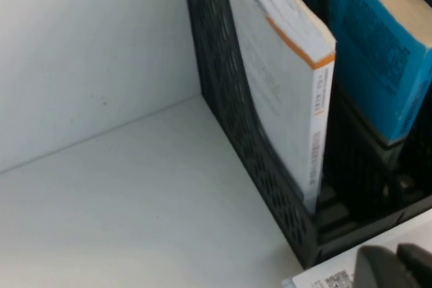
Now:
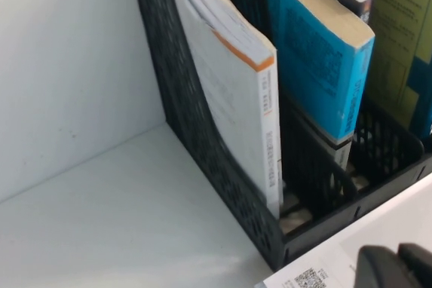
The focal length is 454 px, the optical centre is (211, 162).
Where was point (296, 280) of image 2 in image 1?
[327, 281]
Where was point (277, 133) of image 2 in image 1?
[324, 133]
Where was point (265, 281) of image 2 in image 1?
[293, 278]
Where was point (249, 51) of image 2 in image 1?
[306, 46]
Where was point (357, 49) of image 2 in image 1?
[429, 48]
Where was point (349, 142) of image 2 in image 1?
[401, 143]
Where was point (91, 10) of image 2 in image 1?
out of view
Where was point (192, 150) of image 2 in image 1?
[227, 129]
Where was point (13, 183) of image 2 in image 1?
[42, 148]
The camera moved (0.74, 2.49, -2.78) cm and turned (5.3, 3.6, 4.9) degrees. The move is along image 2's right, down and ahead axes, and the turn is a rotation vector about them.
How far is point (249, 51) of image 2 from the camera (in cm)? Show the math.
Same point in image 1: (306, 46)
Lens distortion: small
With the camera's turn undone = (306, 46) rotated by (-5.3, -3.6, -4.9) degrees = (267, 85)
Parallax in y = 85 - 51 = 34 px
Pixels from centre = 85 - 162 = -77 px
Depth = (focal length * move down - pixels from centre * move ahead) / parallax = (454 * 2.49 - (-77) * (-2.78)) / 34 = (1130.46 - 214.06) / 34 = 916.4 / 34 = 27.0 cm
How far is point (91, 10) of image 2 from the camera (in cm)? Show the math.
Same point in image 1: out of view, so can't triangulate
Depth by eye ~ 43.2 cm
